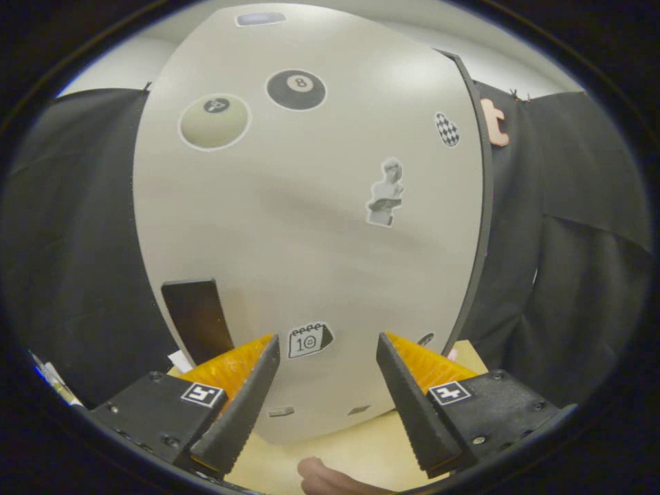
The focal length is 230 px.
Work out how far the spot at <137, 267> is from the camera's viewpoint.
=> 67.9 cm
camera to the spot at <132, 298> distance pls
=> 65.9 cm
please estimate depth for the spot at <161, 353>
=> 71.7 cm
Depth order question: does the spot at <196, 384> come after the spot at <399, 390> going away from the camera? Answer yes or no.
=> no
Out of the spot at <237, 358> and the spot at <199, 385>, which one is the farther away?
=> the spot at <237, 358>
Between the spot at <132, 298> and the spot at <199, 385>, what's the distance?
=> 100.1 cm
